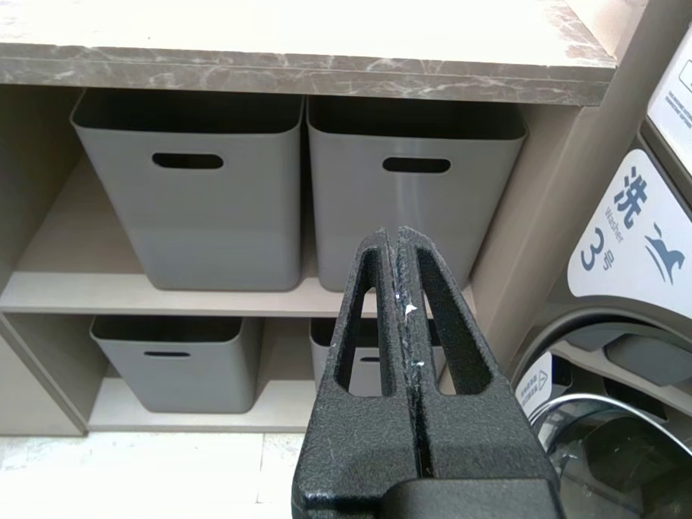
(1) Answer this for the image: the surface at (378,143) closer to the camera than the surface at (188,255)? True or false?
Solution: true
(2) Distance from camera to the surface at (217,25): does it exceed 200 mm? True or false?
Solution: true
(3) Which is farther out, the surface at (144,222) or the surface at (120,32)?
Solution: surface at (144,222)
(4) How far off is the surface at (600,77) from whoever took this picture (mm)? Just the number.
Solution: 418
